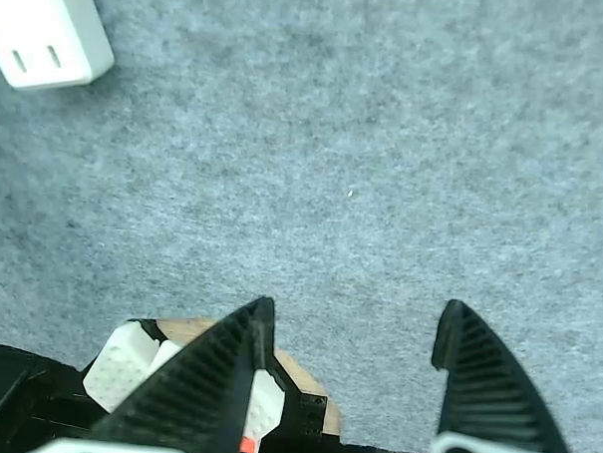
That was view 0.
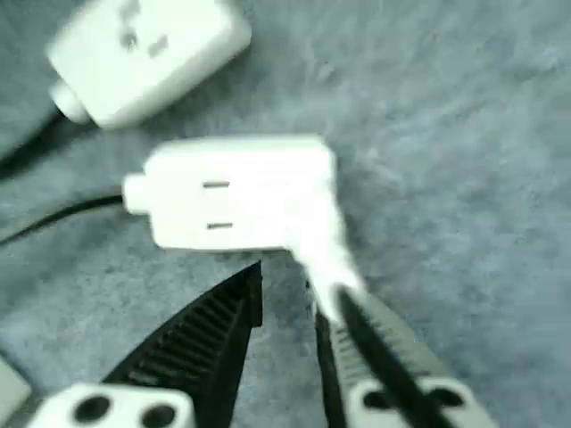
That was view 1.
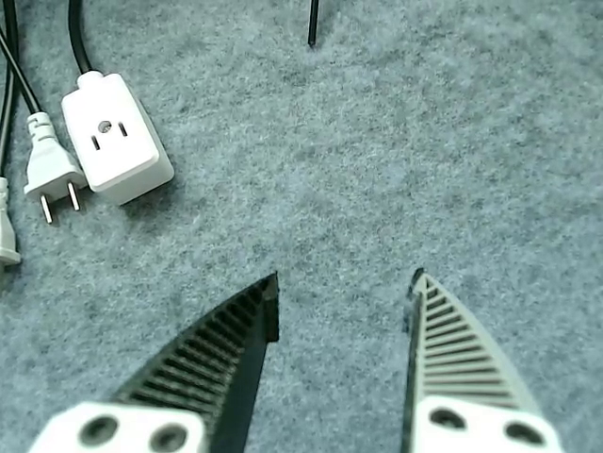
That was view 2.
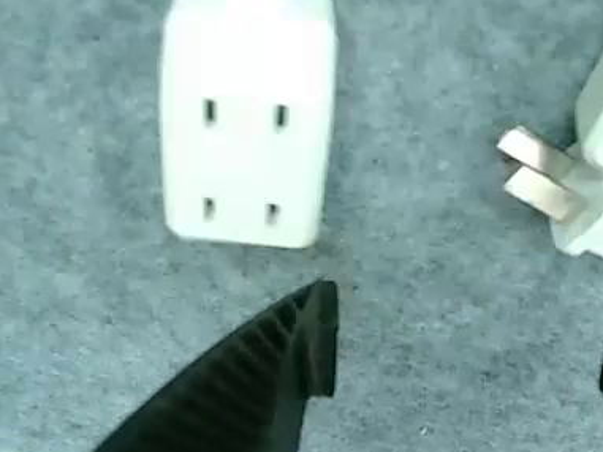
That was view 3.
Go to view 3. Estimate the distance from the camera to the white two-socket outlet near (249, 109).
12.8 cm
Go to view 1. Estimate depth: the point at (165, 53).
9.3 cm
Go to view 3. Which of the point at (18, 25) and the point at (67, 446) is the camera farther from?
the point at (67, 446)
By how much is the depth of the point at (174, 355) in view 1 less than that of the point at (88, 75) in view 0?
5.4 cm
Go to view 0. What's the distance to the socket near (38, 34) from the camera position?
13.4 cm
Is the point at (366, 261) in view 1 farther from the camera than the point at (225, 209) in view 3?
no
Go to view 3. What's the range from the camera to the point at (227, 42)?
12.2 cm
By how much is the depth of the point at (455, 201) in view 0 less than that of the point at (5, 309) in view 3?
3.8 cm
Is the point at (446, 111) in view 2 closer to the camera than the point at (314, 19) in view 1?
no
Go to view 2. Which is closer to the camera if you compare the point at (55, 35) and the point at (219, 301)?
the point at (219, 301)
